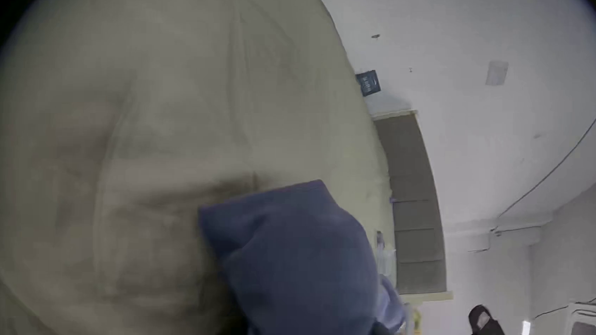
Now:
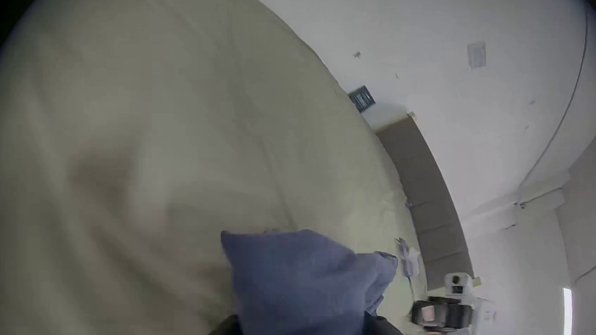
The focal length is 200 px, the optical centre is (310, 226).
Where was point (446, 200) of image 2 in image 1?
[432, 205]
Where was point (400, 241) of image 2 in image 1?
[378, 234]
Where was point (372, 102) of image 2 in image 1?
[378, 89]
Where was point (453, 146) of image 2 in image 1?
[447, 158]
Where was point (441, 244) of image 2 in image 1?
[419, 248]
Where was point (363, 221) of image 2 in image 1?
[349, 186]
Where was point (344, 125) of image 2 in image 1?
[346, 86]
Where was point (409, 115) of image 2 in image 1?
[412, 112]
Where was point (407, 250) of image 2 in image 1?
[384, 245]
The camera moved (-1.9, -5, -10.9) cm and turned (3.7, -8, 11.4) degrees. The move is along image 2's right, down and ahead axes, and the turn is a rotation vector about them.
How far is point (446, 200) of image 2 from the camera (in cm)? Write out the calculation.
In image 1: (432, 205)
Lens distortion: too large to triangulate
Estimated depth ≈ 95.7 cm
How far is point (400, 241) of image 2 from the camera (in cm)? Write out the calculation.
In image 1: (378, 234)
Lens distortion: too large to triangulate
Estimated depth ≈ 74.7 cm
